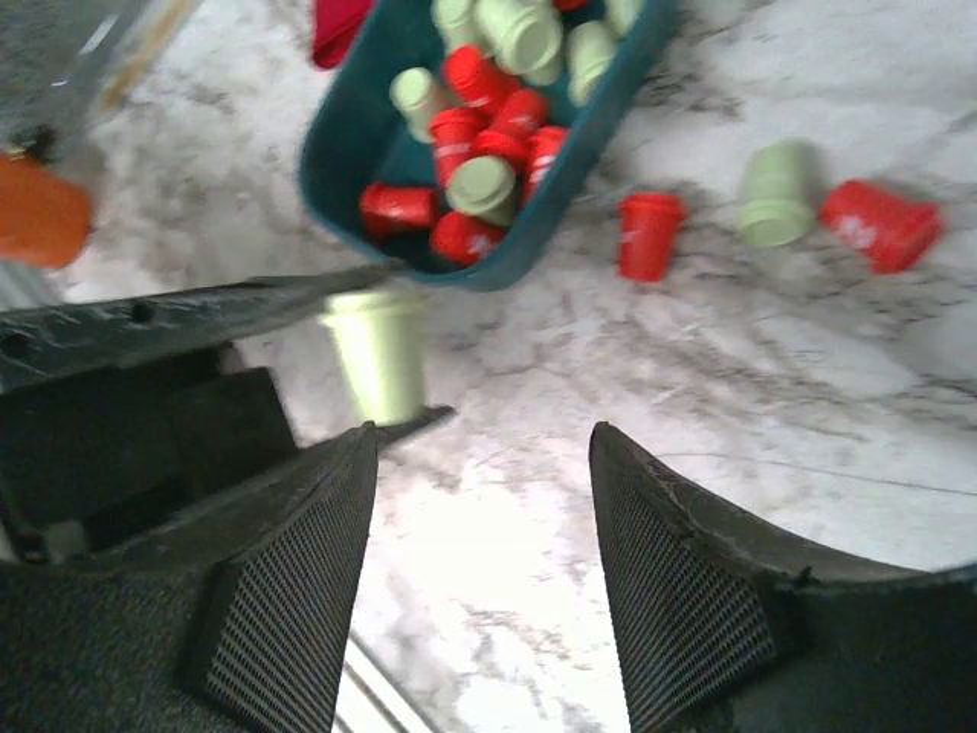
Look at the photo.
1. Is the red cloth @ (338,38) left or right of the gripper, and by how much?
Left: 10.8 centimeters
2. The red cloth: still ahead of the fingertips after they advance 66 centimeters in the direction they face? (yes/no)
No
